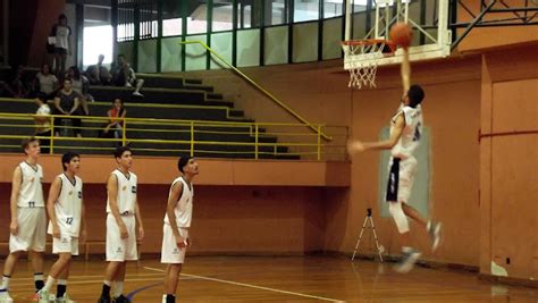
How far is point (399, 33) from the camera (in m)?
8.672
